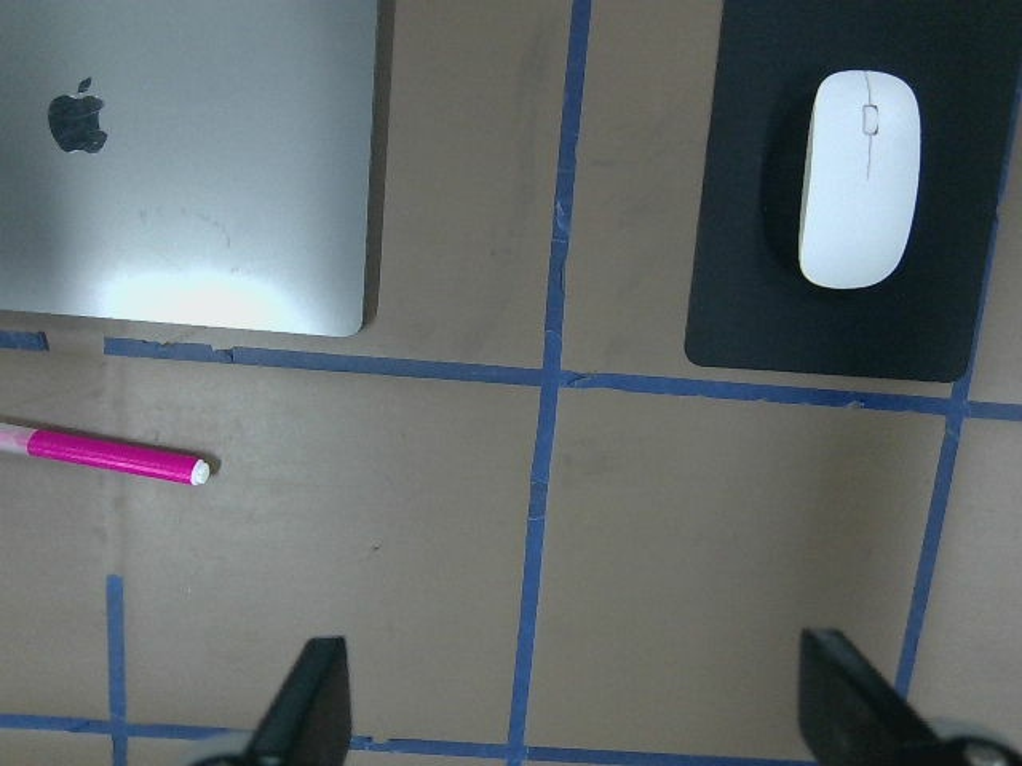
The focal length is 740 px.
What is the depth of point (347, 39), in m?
0.380
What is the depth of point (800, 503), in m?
0.439
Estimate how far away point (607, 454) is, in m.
0.431
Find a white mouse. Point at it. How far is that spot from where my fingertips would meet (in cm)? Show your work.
Where the fingertips would meet: at (568, 650), depth ≈ 16.0 cm
White mouse: at (859, 177), depth ≈ 38.1 cm
Forward = object depth − fingertip depth = 38.1 − 16.0 = 22.1 cm
Right of the fingertips ≈ 16.6 cm
Down from the fingertips ≈ -16.3 cm
Distance = √(forward² + right² + down²) = √(22.1² + 16.6² + (-16.3)²) = 32.1 cm
